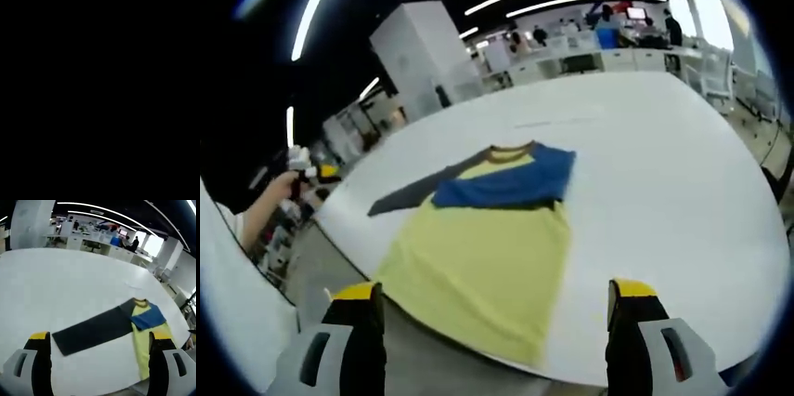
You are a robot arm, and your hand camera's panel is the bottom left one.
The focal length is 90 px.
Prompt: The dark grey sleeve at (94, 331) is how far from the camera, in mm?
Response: Approximately 302 mm.

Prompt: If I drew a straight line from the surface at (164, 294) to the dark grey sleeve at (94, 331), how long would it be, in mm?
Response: ~915 mm

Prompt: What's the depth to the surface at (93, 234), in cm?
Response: That's 183.0 cm.

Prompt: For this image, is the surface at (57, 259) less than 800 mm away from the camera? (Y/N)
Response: Y.

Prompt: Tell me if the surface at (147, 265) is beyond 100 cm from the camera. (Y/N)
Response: Y.

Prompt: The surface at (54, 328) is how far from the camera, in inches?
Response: About 10.4 in from the camera.

